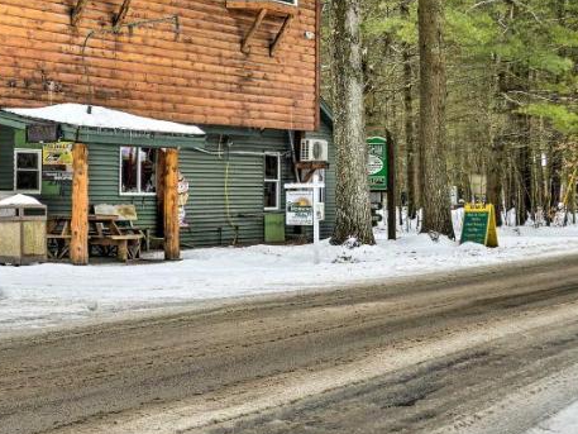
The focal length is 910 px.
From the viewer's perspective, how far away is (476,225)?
71.0 ft

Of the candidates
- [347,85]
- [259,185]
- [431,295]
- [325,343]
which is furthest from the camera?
[259,185]

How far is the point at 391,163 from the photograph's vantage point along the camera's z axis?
956 inches

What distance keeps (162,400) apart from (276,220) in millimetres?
17055

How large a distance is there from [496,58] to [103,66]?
49.3 feet

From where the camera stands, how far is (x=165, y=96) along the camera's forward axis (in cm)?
1996

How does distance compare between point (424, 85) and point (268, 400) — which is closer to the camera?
point (268, 400)

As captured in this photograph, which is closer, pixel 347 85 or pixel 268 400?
pixel 268 400

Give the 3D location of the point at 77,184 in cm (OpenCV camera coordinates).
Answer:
(-384, -58, 1630)

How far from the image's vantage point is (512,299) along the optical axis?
12335 millimetres

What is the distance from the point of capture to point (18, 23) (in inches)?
657

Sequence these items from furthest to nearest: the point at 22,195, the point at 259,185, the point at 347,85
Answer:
the point at 259,185 → the point at 347,85 → the point at 22,195

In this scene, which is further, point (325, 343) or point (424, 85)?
point (424, 85)

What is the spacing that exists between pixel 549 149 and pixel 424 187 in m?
13.3

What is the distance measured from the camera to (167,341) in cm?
878

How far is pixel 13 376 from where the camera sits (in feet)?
22.8

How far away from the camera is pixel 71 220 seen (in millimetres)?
16685

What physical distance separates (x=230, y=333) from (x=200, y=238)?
12.3 m

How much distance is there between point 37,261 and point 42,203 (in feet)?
5.84

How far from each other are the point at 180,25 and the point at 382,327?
12.1 metres

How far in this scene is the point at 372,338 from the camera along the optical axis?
30.3 feet

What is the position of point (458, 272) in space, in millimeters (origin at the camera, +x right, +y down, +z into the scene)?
(2716, 870, 16143)

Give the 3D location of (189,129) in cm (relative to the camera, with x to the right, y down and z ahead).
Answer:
(-200, -174, 1815)
